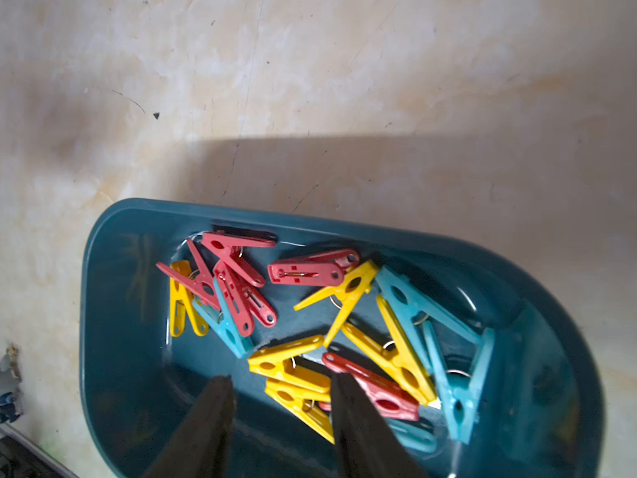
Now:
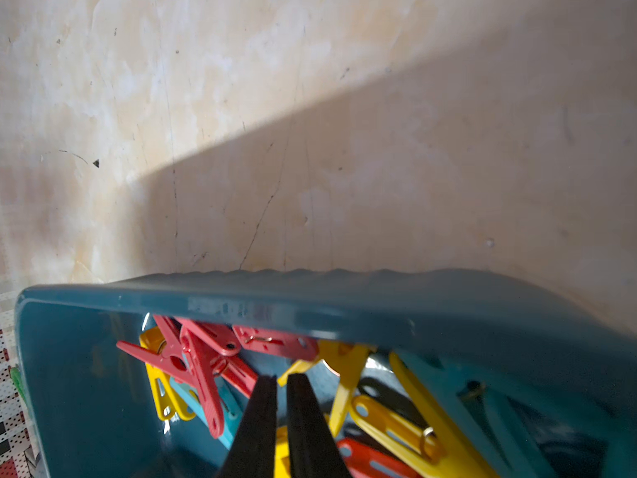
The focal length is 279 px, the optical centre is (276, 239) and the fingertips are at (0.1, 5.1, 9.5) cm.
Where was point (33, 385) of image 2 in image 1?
[91, 279]
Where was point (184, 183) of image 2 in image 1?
[245, 156]
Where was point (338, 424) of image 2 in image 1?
[330, 339]
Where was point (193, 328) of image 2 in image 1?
[228, 262]
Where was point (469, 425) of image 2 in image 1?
[413, 337]
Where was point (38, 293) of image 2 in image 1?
[138, 203]
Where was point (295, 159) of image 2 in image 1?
[341, 166]
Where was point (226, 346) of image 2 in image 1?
[252, 281]
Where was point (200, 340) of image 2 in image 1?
[234, 272]
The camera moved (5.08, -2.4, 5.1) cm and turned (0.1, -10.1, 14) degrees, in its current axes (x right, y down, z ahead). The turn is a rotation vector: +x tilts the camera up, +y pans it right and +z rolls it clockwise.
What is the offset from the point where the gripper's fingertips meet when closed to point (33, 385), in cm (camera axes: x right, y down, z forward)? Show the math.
In image 1: (91, 279)
Lens distortion: small
With the camera's turn undone = (91, 279) rotated by (-0.1, 10.1, -14) degrees = (168, 310)
Parallax in x = 168 - 33 = 135 px
Pixels from centre = 168 - 276 = -108 px
Depth = (focal length * move right - pixels from centre * move ahead) / parallax = (279 * 5.08 - (-108) * 5.1) / 135 = (1417.32 - (-550.8)) / 135 = 1968.12 / 135 = 14.6 cm
Right of the camera: about -12.8 cm
Down from the camera: about 7.2 cm
Offset = (right, down, depth) - fingertips = (-12.8, 7.2, 14.6) - (0.1, 5.1, 9.5) = (-12.9, 2.1, 5.1) cm
Is that point where the fingertips would close? no
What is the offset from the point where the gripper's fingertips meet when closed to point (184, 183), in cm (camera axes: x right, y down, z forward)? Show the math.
In image 1: (245, 156)
Lens distortion: small
With the camera's turn undone = (245, 156) rotated by (-0.1, 10.1, -14) degrees = (275, 161)
Parallax in x = 275 - 184 = 91 px
Pixels from centre = 275 - 276 = -1 px
Depth = (focal length * move right - pixels from centre * move ahead) / parallax = (279 * 5.08 - (-1) * 5.1) / 91 = (1417.32 - (-5.1)) / 91 = 1422.42 / 91 = 15.6 cm
Right of the camera: about -5.2 cm
Down from the camera: about -2.9 cm
Offset = (right, down, depth) - fingertips = (-5.2, -2.9, 15.6) - (0.1, 5.1, 9.5) = (-5.3, -8.0, 6.1) cm
Is that point where the fingertips would close? no
